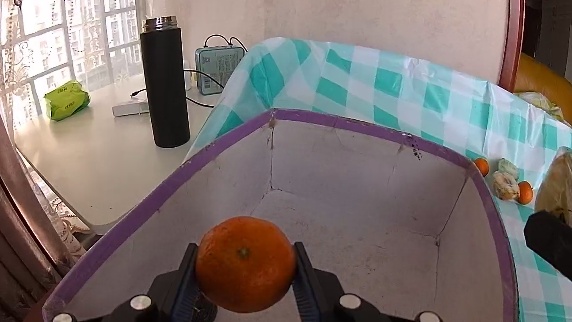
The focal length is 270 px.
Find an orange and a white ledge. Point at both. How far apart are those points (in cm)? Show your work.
Orange: at (246, 263), depth ~ 9.4 cm
White ledge: at (80, 154), depth ~ 44.4 cm
Difference across the image ~ 32.4 cm
Depth difference = 44.4 - 9.4 = 35.0 cm
Straight-line distance = sqrt(difference across the image**2 + depth difference**2) = sqrt(32.4**2 + 35.0**2) = 47.7 cm
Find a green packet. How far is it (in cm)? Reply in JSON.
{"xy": [67, 100], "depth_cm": 61.5}
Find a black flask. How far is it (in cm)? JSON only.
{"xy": [164, 83], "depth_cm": 38.7}
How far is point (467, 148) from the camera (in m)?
0.419
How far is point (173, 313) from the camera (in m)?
0.074
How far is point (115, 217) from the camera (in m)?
0.309
